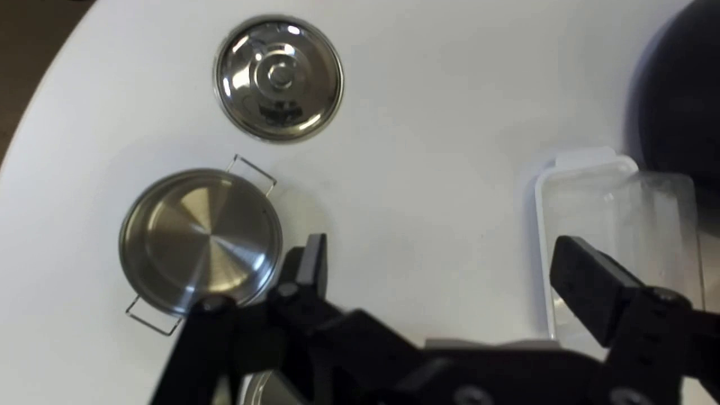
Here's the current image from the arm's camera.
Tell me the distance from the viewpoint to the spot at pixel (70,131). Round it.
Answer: Approximately 28 cm.
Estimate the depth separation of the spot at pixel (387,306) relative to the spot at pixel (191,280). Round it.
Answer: Just about 7 cm.
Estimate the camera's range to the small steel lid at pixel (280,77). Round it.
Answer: I'd say 30 cm.
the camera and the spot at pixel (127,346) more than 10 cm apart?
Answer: yes
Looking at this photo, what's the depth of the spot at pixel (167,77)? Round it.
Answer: About 29 cm.
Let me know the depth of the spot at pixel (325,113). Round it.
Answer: I'd estimate 31 cm.
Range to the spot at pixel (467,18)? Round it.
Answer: 33 cm from the camera.
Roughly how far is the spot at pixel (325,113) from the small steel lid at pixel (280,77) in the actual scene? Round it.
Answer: Roughly 4 cm in a straight line.
